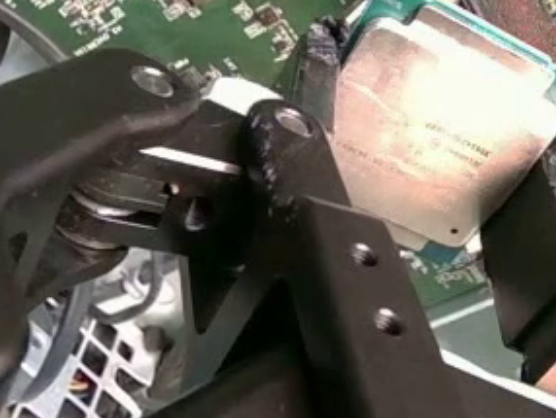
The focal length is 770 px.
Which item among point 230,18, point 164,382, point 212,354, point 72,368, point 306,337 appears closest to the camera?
point 306,337

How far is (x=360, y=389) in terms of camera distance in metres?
0.072

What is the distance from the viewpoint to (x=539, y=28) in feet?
0.684

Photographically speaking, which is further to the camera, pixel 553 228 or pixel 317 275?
pixel 553 228

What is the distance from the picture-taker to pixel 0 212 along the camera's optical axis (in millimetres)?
80

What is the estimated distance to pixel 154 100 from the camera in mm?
107

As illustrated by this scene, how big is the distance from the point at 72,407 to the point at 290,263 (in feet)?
0.678

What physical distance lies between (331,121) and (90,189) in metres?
0.045

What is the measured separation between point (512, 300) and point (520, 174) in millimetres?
25

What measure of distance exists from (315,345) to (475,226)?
0.079 meters

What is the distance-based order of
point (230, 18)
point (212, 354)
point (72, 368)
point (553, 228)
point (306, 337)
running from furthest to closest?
point (72, 368), point (230, 18), point (553, 228), point (212, 354), point (306, 337)

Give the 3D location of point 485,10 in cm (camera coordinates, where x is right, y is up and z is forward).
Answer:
(5.7, 5.5, 20.7)

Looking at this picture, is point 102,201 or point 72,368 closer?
point 102,201

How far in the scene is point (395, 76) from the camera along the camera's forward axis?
0.445 ft

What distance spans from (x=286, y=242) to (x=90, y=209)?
0.032m

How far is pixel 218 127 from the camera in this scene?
0.122m

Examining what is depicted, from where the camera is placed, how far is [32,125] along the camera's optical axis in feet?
0.303

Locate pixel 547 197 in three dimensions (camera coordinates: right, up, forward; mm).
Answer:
(49, 2, 135)

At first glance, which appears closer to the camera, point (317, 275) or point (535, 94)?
point (317, 275)

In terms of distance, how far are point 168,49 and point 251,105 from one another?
0.111 m

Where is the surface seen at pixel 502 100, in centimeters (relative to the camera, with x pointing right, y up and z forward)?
(4.1, 2.0, 13.5)

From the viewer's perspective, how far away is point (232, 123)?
0.407 ft

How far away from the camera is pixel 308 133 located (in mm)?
119
